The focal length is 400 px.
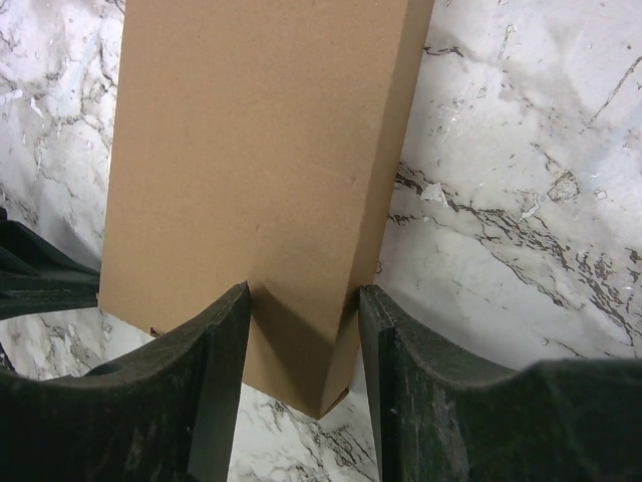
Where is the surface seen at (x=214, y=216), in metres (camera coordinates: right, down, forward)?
(-0.043, -0.010, 0.157)

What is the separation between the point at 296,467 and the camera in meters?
0.188

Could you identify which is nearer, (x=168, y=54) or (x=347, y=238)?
(x=347, y=238)

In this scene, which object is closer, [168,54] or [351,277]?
[351,277]

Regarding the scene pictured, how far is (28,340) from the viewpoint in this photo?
0.292 metres

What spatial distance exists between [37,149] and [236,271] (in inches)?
8.36

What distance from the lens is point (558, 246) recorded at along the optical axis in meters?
0.133

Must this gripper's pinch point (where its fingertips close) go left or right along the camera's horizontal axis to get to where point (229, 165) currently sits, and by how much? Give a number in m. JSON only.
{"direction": "left", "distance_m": 0.029}

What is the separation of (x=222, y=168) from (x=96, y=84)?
143 millimetres

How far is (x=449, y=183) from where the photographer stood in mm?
147

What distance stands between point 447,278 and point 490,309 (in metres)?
0.018

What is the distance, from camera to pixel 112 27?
0.739 feet

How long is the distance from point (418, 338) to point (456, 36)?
4.45 inches

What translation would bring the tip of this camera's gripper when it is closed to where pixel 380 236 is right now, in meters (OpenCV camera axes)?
(0.030, -0.021, 0.007)

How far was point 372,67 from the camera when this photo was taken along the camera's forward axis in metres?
0.125

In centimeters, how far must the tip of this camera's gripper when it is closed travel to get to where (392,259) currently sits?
3.8

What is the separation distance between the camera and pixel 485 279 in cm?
14.4

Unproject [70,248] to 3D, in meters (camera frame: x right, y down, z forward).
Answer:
(-0.167, 0.004, 0.259)

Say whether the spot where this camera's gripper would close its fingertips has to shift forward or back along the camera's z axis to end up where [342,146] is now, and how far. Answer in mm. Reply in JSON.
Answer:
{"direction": "back", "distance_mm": 18}

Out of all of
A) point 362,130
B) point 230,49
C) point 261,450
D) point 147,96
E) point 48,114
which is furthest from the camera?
point 48,114

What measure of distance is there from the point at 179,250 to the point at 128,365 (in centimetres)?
9.7

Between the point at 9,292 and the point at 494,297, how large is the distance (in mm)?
223

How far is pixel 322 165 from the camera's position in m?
0.135

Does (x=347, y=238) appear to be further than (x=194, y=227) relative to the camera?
No

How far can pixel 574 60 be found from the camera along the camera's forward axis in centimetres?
12.7

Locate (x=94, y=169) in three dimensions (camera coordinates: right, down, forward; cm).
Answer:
(-14.1, -4.5, 24.2)

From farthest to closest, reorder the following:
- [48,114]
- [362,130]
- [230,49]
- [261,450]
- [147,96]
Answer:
[48,114]
[261,450]
[147,96]
[230,49]
[362,130]
